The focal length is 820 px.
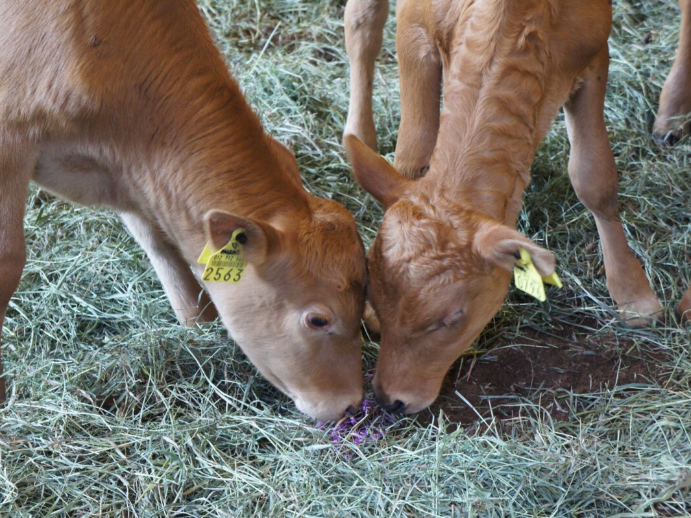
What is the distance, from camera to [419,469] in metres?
3.44

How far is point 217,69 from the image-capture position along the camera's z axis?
12.7 ft

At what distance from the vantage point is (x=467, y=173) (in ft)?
12.2

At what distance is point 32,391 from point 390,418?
174 centimetres

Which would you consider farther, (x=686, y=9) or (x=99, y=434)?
(x=686, y=9)

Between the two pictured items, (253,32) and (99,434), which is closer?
(99,434)

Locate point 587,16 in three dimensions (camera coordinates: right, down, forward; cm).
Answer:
(122, -122, 411)

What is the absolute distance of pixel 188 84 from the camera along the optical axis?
12.3 ft

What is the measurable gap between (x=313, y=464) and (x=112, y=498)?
0.86 metres

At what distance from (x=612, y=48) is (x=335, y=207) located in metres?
3.79

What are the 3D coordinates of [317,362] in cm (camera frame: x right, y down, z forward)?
(-13, 46, 369)

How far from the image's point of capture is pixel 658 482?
3.27m

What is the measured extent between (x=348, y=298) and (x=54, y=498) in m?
1.52

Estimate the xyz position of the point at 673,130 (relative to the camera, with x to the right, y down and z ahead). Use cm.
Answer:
(228, -89, 569)

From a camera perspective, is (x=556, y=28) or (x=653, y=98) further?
(x=653, y=98)

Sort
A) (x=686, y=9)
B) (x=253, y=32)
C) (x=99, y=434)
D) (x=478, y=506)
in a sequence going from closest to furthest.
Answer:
(x=478, y=506), (x=99, y=434), (x=686, y=9), (x=253, y=32)

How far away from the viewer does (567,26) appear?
4062 millimetres

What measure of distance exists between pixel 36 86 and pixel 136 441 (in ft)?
5.36

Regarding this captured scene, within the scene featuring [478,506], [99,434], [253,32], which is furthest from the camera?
[253,32]

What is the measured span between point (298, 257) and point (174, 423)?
3.25ft

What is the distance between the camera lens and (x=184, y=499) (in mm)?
3464

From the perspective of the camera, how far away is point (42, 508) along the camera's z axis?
11.3 feet

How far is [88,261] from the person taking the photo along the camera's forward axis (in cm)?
504
